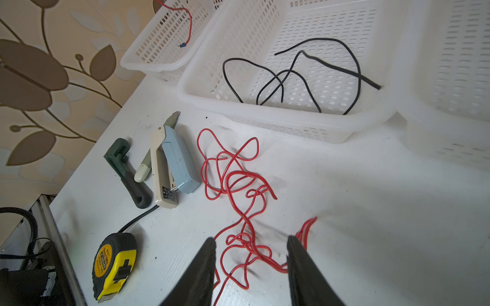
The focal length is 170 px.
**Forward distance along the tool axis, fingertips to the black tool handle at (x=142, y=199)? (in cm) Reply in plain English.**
Counting only the direction the gripper points, the black tool handle at (x=142, y=199) is ahead of the jaw tips by 18.8 centimetres.

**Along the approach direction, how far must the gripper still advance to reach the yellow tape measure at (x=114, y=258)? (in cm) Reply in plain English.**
The yellow tape measure at (x=114, y=258) lies ahead of the gripper tips, along the gripper axis, by 9.8 centimetres.

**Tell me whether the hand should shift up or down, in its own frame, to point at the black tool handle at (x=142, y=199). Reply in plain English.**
In the tool frame, the vertical direction toward the black tool handle at (x=142, y=199) is down.

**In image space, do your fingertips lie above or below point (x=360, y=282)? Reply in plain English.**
The fingertips appear above point (x=360, y=282) in the frame.

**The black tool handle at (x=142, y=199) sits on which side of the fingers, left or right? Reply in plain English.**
With the gripper as reference, the black tool handle at (x=142, y=199) sits to the left.

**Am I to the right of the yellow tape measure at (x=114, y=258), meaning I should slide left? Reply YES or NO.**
YES

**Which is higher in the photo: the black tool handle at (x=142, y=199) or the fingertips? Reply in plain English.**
The black tool handle at (x=142, y=199) is higher in the photo.

